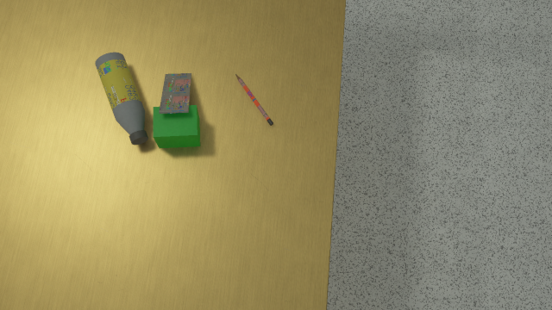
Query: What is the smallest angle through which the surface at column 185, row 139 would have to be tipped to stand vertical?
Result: 2°
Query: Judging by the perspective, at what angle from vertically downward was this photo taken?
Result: 17°
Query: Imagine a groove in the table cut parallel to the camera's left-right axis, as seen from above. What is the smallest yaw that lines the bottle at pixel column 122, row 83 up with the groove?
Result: 66°
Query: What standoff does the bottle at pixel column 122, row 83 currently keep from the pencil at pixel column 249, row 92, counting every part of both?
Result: 18.0 centimetres
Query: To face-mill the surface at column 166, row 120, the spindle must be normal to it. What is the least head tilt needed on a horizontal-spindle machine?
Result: 90°
